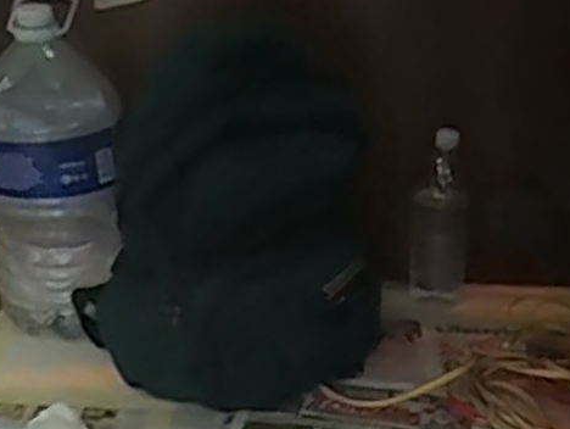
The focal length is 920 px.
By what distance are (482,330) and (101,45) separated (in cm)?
66.6

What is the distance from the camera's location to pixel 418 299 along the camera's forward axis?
4.357 feet

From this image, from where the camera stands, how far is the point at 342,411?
1.098 metres

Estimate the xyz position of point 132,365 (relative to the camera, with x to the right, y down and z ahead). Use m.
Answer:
(-0.186, 0.183, 1.124)

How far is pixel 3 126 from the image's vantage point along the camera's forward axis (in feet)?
3.785

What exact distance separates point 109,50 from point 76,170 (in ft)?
0.783

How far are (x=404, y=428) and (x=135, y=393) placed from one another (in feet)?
1.072

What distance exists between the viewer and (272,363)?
1106 millimetres

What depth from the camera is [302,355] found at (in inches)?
43.80

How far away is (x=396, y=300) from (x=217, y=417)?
34.7 cm

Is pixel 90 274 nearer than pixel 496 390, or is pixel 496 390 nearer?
pixel 496 390

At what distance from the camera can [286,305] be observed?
3.595 feet

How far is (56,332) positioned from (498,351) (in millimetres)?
579

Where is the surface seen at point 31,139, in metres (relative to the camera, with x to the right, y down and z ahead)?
(-0.312, -0.092, 1.157)

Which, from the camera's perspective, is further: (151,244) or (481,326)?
(481,326)

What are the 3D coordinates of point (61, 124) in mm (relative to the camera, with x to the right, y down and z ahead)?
(-273, -109, 1148)

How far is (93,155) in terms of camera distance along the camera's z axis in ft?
3.772

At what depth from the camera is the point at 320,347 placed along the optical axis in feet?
3.664

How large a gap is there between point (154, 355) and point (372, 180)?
459 mm

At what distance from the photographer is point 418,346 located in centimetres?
122.7
